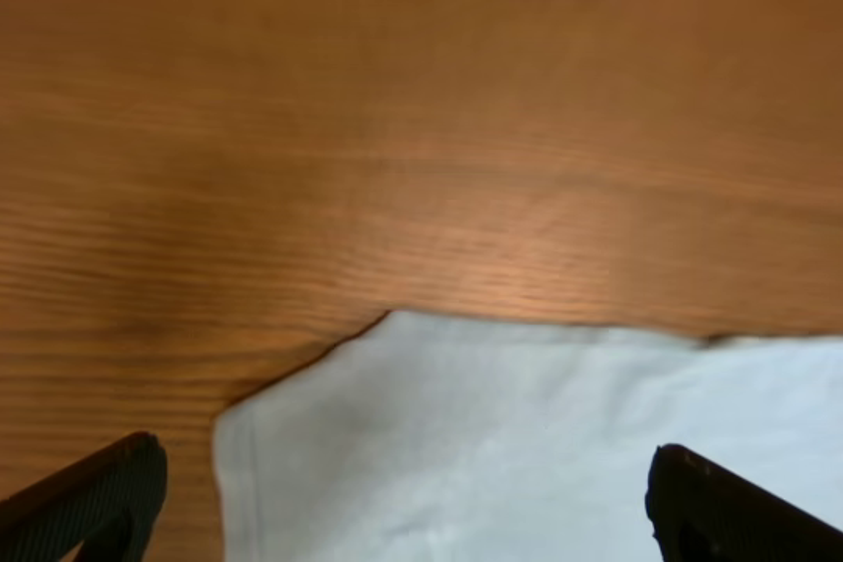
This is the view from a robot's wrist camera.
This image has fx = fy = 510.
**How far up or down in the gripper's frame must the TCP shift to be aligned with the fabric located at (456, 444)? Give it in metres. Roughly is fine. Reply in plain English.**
The gripper's vertical error to the fabric located at (456, 444), expressed in its own frame, is 0.09 m down.

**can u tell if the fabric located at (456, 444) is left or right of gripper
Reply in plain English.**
The side of the gripper that the fabric is on is the right.

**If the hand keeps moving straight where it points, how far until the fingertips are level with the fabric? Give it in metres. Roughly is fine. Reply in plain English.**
In the gripper's forward direction, the gap from the tips to the fabric measures 0.10 m.

